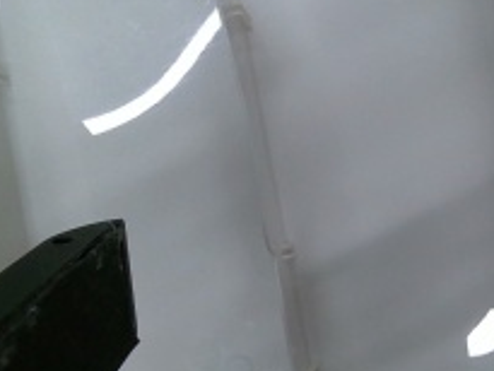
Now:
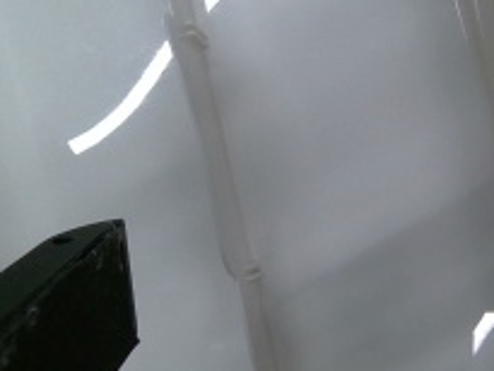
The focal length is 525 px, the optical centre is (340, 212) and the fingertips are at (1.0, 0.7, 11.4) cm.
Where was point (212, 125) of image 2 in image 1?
[251, 105]
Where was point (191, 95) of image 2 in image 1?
[239, 73]
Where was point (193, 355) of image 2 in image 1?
[225, 333]
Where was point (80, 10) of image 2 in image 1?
out of view
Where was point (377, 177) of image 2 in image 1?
[411, 162]
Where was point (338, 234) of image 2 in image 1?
[372, 218]
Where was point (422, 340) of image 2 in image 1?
[449, 327]
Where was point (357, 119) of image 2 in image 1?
[395, 105]
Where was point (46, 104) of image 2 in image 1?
[87, 79]
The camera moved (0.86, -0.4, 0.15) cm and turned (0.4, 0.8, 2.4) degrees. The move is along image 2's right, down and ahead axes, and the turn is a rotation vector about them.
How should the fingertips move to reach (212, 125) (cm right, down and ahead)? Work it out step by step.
In image 1: (251, 105)
Lens distortion: small
Corrected for the turn = (251, 105) rotated by (-0.4, -0.8, -2.4) degrees = (239, 113)
Shift in x = 239 - 212 = 27 px
Pixels from centre = 239 - 340 = -101 px
Depth = (focal length · move right - pixels from centre · move ahead) / shift = (525 · 0.86 - (-101) · 0.15) / 27 = (451.5 - (-15.15)) / 27 = 466.65 / 27 = 17.3 cm
Right of the camera = (x - centre x) · depth / focal length = (212 - 340) · 17.3 / 525 = -4.2 cm
Down from the camera = (y - centre y) · depth / focal length = (125 - 212) · 17.3 / 525 = -2.9 cm
Offset = (right, down, depth) - fingertips = (-4.2, -2.9, 17.3) - (1.0, 0.7, 11.4) = (-5.2, -3.6, 5.9) cm
Is that point where the fingertips would close? no
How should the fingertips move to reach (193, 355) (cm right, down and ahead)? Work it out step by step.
In image 1: (225, 333)
Lens distortion: small
Corrected for the turn = (225, 333) rotated by (-0.4, -0.8, -2.4) degrees = (222, 342)
Shift in x = 222 - 193 = 29 px
Pixels from centre = 222 - 340 = -118 px
Depth = (focal length · move right - pixels from centre · move ahead) / shift = (525 · 0.86 - (-118) · 0.15) / 29 = (451.5 - (-17.7)) / 29 = 469.2 / 29 = 16.2 cm
Right of the camera = (x - centre x) · depth / focal length = (193 - 340) · 16.2 / 525 = -4.5 cm
Down from the camera = (y - centre y) · depth / focal length = (355 - 212) · 16.2 / 525 = 4.4 cm
Offset = (right, down, depth) - fingertips = (-4.5, 4.4, 16.2) - (1.0, 0.7, 11.4) = (-5.5, 3.7, 4.8) cm
Is that point where the fingertips would close? no
